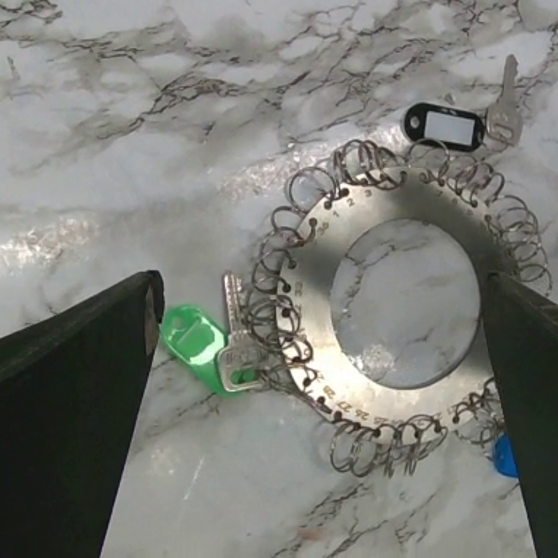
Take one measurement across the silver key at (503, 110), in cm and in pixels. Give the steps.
Actual span ~ 4.4 cm
Edge pixels: (503, 67), (503, 142)
Span in the image = 142 - 67 = 75 px
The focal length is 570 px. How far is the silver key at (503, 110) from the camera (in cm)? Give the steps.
Depth = focal length * actual span / span in the image = 570 * 4.4 / 75 = 33.4 cm
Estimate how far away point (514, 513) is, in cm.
30.6
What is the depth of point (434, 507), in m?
0.29
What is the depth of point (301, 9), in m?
0.29
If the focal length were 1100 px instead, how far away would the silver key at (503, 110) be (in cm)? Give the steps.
Depth = focal length * actual span / span in the image = 1100 * 4.4 / 75 = 64.5 cm
